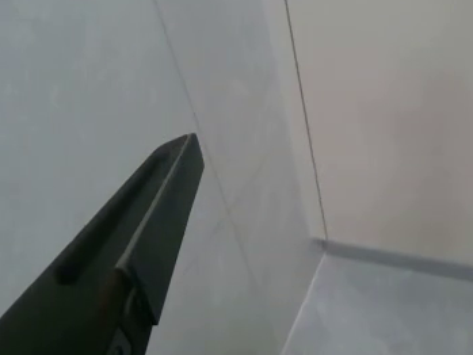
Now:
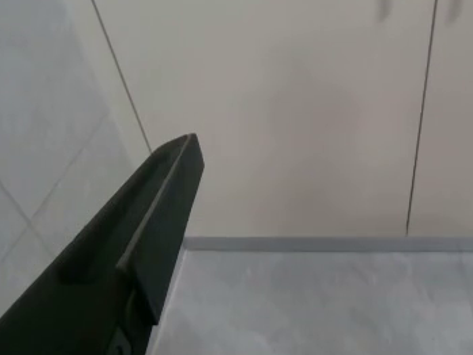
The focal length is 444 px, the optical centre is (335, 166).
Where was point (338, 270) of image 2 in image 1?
[464, 298]
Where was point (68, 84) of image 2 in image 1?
[265, 105]
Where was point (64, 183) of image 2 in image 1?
[252, 183]
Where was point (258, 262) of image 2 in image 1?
[388, 276]
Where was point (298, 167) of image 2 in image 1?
[441, 195]
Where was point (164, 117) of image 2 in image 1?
[331, 137]
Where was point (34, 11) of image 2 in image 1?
[253, 49]
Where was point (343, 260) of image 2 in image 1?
[470, 290]
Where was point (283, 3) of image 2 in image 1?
[450, 51]
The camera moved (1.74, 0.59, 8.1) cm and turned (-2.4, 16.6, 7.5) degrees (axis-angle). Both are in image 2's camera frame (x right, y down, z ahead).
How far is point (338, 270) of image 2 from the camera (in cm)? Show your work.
Same point in image 1: (464, 298)
Lens distortion: small
Corrected for the turn = (464, 298) rotated by (2.4, -16.6, -7.5) degrees = (345, 264)
Parallax in x = 345 - 338 = 7 px, too small to triangulate
Estimated depth: about 89.8 cm
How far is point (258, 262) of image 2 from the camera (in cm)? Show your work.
Same point in image 1: (388, 276)
Lens distortion: small
Corrected for the turn = (388, 276) rotated by (2.4, -16.6, -7.5) degrees = (272, 257)
Parallax in x = 272 - 258 = 14 px
Pixels from centre = 272 - 335 = -63 px
Depth = (focal length * move right - pixels from centre * move ahead) / parallax = (444 * 1.74 - (-63) * 8.1) / 14 = (772.56 - (-510.3)) / 14 = 1282.86 / 14 = 91.6 cm
